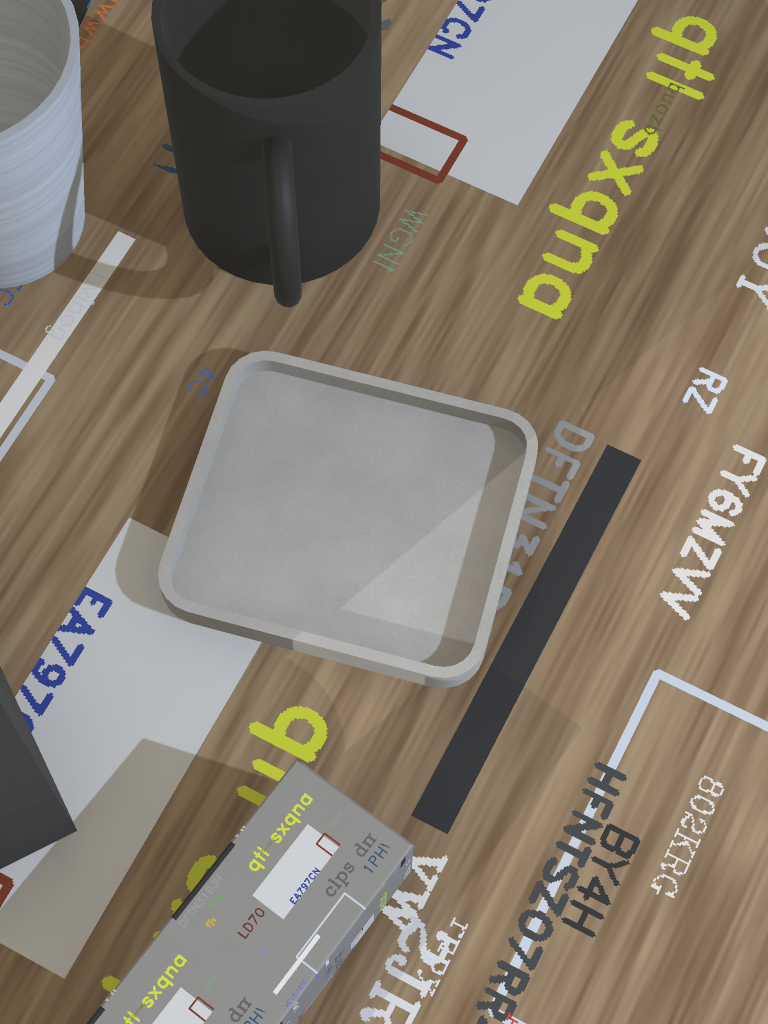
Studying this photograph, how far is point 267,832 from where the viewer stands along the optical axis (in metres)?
0.571

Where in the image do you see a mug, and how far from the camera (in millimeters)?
(274, 131), 605 millimeters

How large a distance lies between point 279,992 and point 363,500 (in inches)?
7.25

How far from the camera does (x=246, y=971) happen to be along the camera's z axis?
0.554 metres

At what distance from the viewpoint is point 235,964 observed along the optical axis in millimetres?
554

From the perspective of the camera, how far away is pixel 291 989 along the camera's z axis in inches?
21.71

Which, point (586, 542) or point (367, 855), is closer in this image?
point (367, 855)

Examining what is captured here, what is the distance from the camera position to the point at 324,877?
0.565m

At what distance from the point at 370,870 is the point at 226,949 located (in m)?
0.050

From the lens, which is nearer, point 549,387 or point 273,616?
point 273,616

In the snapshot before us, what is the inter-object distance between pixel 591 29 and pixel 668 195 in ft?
0.278

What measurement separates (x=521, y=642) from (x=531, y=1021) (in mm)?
129

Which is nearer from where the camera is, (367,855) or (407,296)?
(367,855)

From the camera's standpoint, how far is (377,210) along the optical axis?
0.701 m

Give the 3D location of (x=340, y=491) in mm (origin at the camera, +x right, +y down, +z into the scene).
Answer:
(-16, -7, 657)

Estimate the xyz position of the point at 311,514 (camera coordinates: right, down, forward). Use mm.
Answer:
(-26, 1, 653)

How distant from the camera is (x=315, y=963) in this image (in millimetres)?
555

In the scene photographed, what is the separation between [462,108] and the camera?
0.729m
